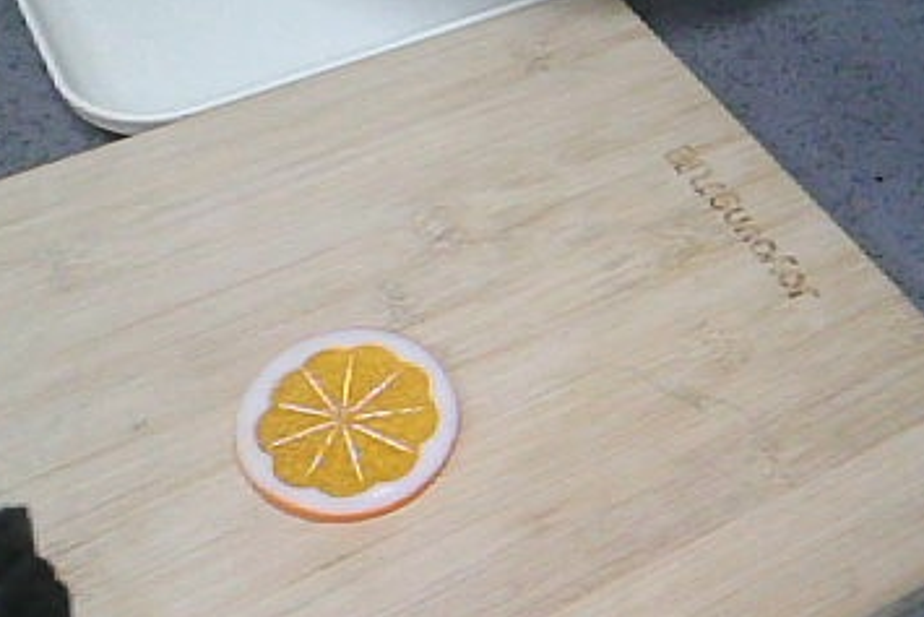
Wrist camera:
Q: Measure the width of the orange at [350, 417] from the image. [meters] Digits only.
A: 0.056
